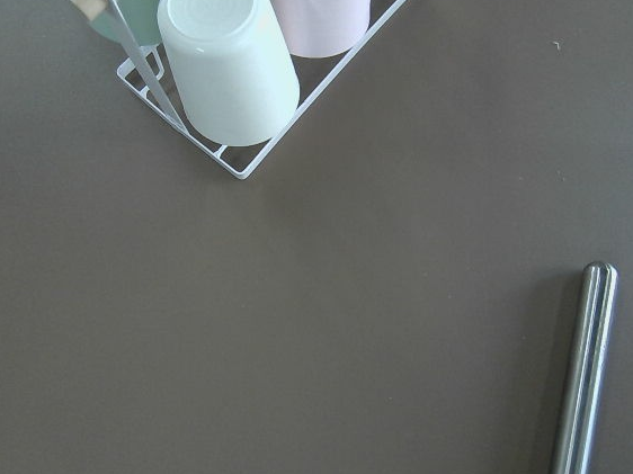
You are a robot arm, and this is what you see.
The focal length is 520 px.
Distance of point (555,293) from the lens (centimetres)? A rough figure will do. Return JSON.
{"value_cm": 40}
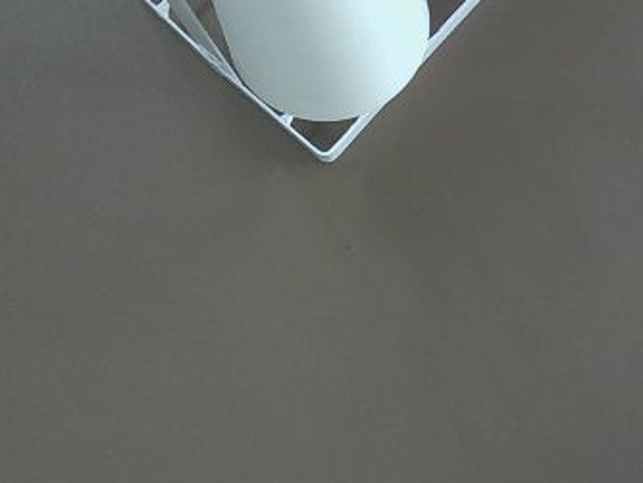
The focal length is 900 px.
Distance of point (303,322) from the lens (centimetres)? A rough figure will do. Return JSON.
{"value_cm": 41}
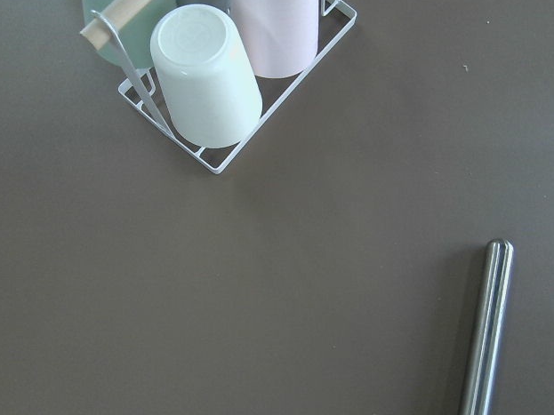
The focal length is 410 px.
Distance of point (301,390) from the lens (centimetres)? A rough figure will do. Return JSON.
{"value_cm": 38}
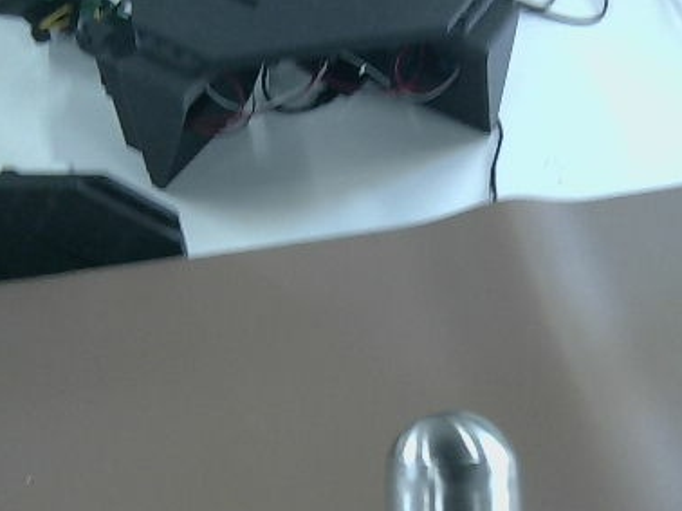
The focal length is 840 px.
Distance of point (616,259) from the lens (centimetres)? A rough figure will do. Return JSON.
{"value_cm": 46}
